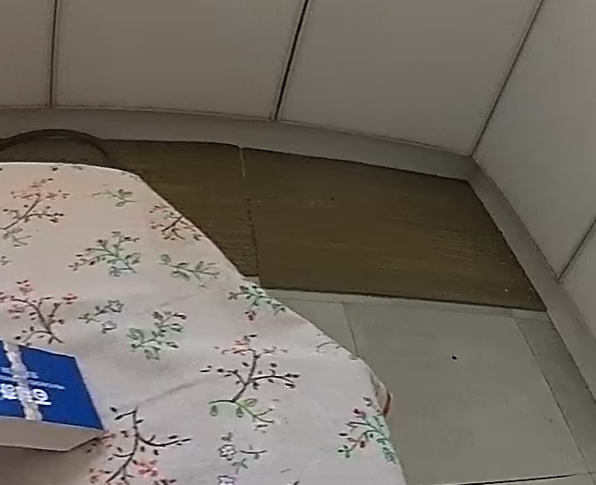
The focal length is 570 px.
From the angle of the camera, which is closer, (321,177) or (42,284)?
(42,284)

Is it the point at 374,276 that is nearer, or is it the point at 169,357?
the point at 169,357

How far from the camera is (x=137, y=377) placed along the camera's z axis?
0.307 m

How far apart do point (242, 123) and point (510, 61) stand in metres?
0.510

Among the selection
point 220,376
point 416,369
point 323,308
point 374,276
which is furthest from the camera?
point 374,276

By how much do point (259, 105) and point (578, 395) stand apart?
2.358 feet

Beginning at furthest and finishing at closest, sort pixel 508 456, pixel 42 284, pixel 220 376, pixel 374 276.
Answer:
pixel 374 276 → pixel 508 456 → pixel 42 284 → pixel 220 376

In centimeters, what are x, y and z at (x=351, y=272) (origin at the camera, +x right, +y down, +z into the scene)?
(8.1, 4.4, 86.0)

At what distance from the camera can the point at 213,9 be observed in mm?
878

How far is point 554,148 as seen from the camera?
867mm

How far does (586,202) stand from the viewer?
78.1 centimetres

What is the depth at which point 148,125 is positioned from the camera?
3.313 ft

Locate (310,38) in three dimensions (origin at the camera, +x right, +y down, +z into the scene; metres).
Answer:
(0.015, -0.353, 0.936)

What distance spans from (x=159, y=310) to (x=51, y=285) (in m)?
0.075

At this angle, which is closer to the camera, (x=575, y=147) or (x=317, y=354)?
(x=317, y=354)

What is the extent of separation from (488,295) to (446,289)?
0.262 feet

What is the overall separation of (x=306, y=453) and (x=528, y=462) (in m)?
0.481

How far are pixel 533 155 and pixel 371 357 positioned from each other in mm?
478

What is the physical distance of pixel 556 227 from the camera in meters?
0.846

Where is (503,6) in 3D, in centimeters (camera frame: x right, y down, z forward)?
(34.8, -44.5, 92.2)

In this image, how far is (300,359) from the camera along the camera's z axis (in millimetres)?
348

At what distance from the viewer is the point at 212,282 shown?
1.305 ft

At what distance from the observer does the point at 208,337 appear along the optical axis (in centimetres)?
35.4
